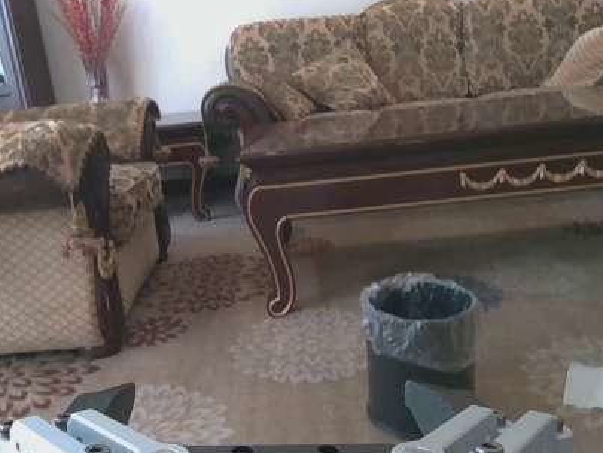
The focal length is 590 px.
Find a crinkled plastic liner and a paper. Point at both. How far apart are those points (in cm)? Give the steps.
Crinkled plastic liner: at (434, 333), depth ≈ 106.7 cm
Paper: at (594, 386), depth ≈ 125.0 cm
Offset in the image plane ≈ 43.1 cm
Depth offset = 125.0 - 106.7 = 18.3 cm
Total distance = √(offset in the image plane² + depth offset²) = √(43.1² + 18.3²) = 46.8 cm
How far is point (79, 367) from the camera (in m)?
1.626
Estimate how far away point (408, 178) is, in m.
1.645
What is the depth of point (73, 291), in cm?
156.5
